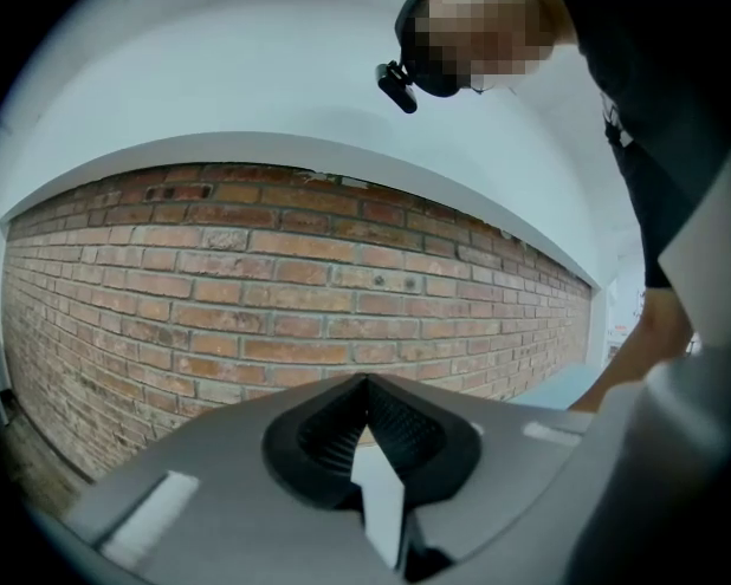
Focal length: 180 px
I want to know how far the spot at pixel x=291, y=332 is from the brick wall near x=286, y=309. In cm, please.
5.0 cm
How far does the brick wall near x=286, y=309 lie from the point of view of this shot, in cm?
35.1 cm
How far is the spot at pixel x=286, y=370 from where the picture was taken, in cm?
34.5 cm
How far apart are the spot at pixel x=472, y=280 and the spot at pixel x=211, y=227 in real space, point to point, in cm?
70.5 cm
How far from the camera would you say the spot at pixel x=212, y=307 is, in cm?
30.5 cm
